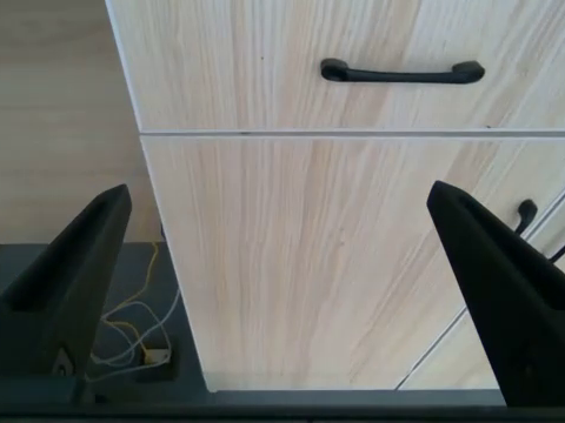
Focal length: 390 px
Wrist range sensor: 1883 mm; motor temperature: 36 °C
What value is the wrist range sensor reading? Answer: The wrist range sensor reads 1883 mm.
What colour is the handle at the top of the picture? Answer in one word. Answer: Black
between the black drawer handle at (404, 78) and the point at (245, 237) which is further from camera Answer: point at (245, 237)
Quick sanity check: the point at (264, 195) more than 20 cm out from the camera? Answer: Yes
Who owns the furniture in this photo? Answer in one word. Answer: Unknown
the depth at the point at (451, 31)? [centimetres] Just the number. Answer: 32.7
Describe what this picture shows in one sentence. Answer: A gripper's two dark fingers are in front of pale wood-grain panels with dark handles, and some cables lie on a dark surface at the lower left.
